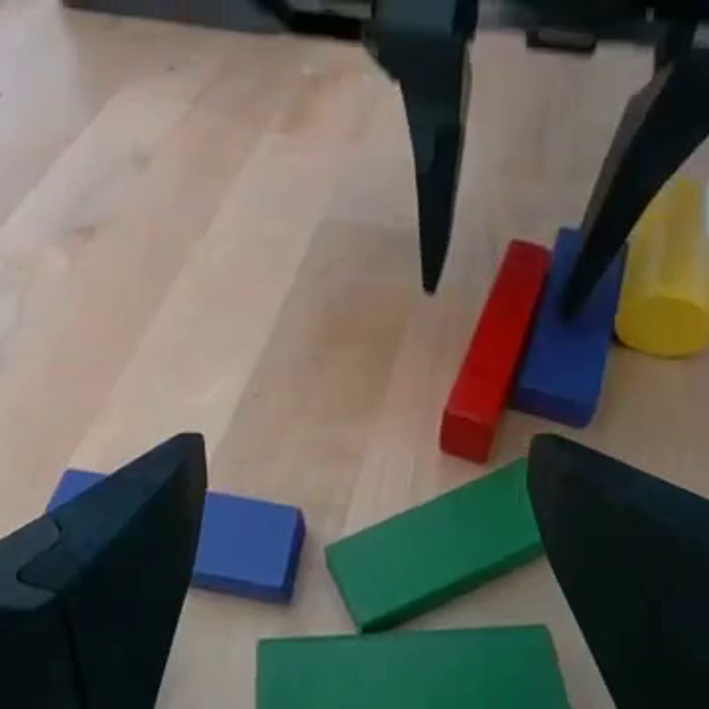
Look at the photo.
Prompt: Would 'it's to the right of the red bar' be a correct hint for locating the yellow cylinder at [668, 298] in this photo? Format: JSON
Response: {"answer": "yes"}

Prompt: If the arm must stay on the far side of the yellow cylinder at [668, 298] from the red bar, which side of the yellow cylinder at [668, 298] should it be on, right or left? Format: JSON
Response: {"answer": "right"}

